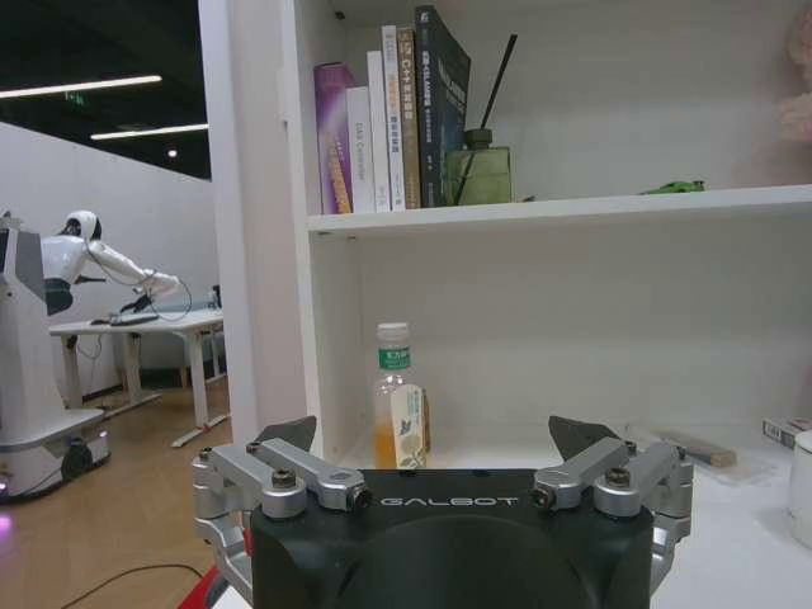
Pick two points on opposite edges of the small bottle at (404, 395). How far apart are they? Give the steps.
Physical span ≈ 6.2 cm
Edge pixels: (374, 396), (423, 395)
Span in pixels = sqrt((423 - 374)^2 + (396 - 395)^2) = 49 px
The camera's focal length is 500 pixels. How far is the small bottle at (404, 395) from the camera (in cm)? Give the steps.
Distance = focal length * physical span / span in pixels = 500 * 6.2 / 49 = 63.3 cm
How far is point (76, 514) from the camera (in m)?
2.205
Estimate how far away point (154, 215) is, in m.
4.829
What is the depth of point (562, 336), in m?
0.824
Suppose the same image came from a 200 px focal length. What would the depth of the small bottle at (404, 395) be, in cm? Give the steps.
Distance = focal length * physical span / span in pixels = 200 * 6.2 / 49 = 25.3 cm
